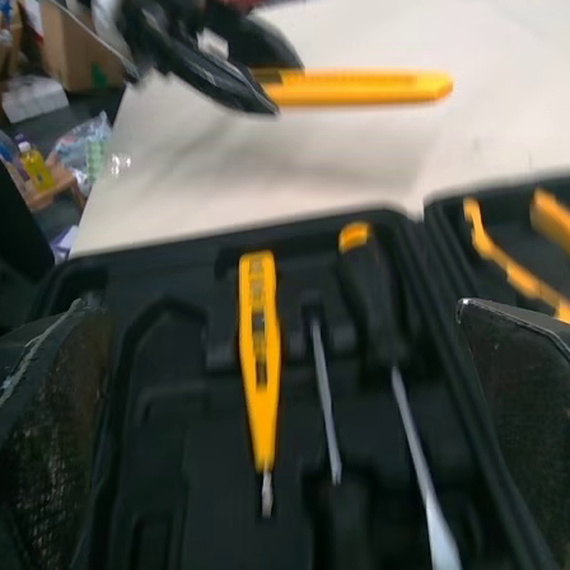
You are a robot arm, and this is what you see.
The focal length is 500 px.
Input: How wide is the yellow utility knife at column 258, row 271, so I know how far to open the claw? I need it in inches. Tell me briefly.
Output: I'd say 0.5 inches.
Input: how far is it the black-handled screwdriver at column 363, row 265 to the yellow utility knife at column 258, row 271
I need it in inches. Tell me briefly.
Output: I get 2.0 inches.
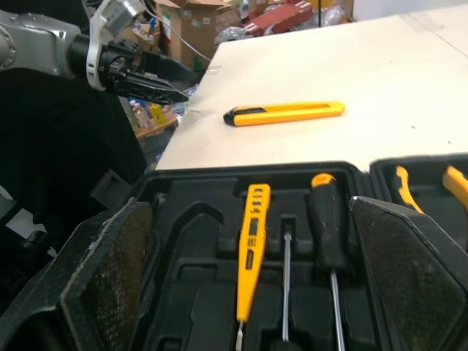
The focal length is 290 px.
Input: how far is it the yellow utility knife at column 244, row 116 to the black-handled screwdriver at column 325, row 202
I need it in inches. Tell me briefly.
Output: I get 6.5 inches.
